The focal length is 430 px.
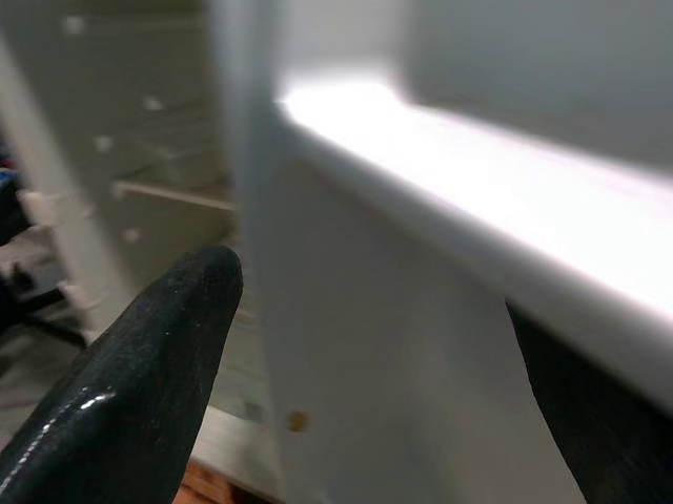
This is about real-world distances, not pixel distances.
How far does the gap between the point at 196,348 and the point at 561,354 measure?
0.205ft

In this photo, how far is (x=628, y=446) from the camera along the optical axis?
2.41 inches

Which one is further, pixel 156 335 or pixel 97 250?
pixel 97 250

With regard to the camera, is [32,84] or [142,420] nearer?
[142,420]

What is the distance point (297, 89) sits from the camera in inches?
4.92

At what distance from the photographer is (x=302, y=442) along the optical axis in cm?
22.0

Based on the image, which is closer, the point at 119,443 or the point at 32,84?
the point at 119,443

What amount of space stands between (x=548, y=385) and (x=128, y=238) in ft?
1.947

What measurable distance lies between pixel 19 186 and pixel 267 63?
468 mm

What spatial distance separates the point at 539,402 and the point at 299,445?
6.54 inches

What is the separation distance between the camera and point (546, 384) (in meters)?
0.079

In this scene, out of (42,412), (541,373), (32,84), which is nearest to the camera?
(42,412)

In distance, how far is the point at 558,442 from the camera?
0.078m

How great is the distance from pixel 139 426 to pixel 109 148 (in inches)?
21.58

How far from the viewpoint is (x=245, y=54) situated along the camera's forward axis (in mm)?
123

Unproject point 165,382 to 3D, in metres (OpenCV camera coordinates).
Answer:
(-0.025, 0.020, 0.063)

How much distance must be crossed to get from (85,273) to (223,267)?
53.3cm

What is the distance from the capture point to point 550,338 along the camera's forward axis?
7.5cm

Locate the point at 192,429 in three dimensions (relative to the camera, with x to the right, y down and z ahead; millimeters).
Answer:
(-24, 31, 72)

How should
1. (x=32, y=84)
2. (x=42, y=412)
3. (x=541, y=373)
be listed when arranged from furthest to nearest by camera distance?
(x=32, y=84) > (x=541, y=373) > (x=42, y=412)

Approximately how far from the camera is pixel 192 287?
2.96 inches

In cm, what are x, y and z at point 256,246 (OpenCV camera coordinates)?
(-3.0, 0.0, 15.8)

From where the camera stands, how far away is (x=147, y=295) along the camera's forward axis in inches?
2.84
